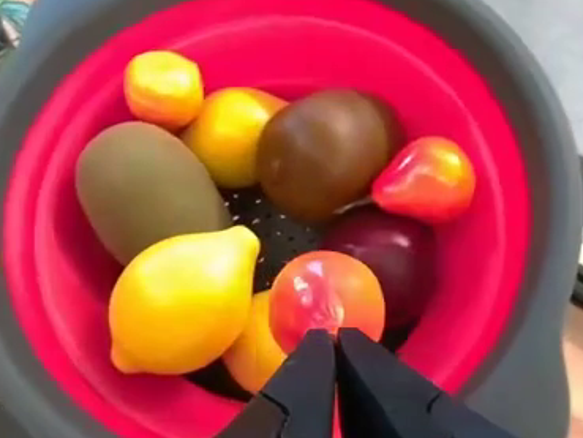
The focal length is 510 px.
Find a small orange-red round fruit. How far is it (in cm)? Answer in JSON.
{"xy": [163, 84], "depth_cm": 19.5}
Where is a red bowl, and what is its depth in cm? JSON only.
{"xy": [293, 41], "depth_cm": 21.2}
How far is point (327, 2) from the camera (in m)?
0.201
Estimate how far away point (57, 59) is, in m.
0.188
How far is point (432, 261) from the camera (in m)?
0.189
